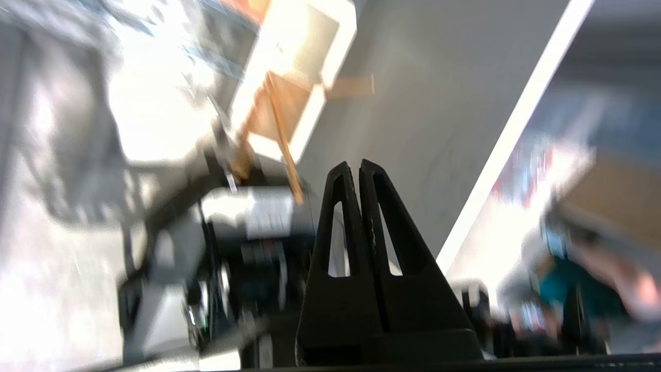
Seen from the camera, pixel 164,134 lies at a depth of 83.8 centimeters.
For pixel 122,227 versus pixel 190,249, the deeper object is pixel 122,227.
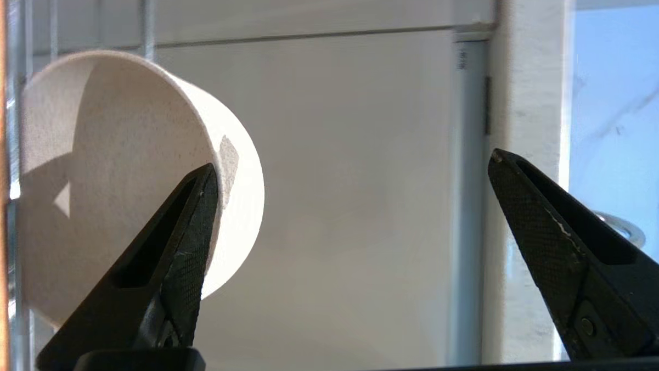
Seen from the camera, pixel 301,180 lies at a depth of 30.8 centimeters.
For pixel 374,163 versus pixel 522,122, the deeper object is pixel 374,163.
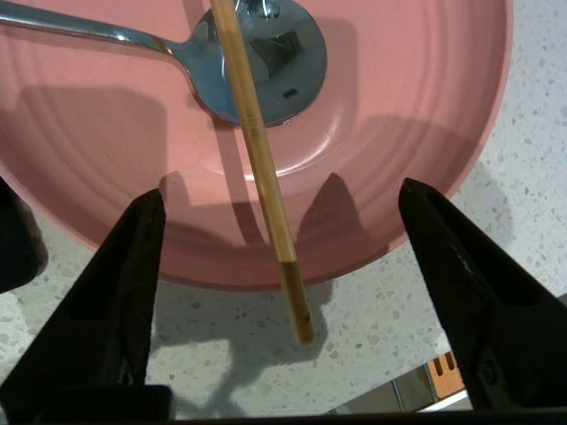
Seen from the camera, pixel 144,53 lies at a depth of 14.9 centimeters.
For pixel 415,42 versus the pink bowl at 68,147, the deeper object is pixel 415,42.
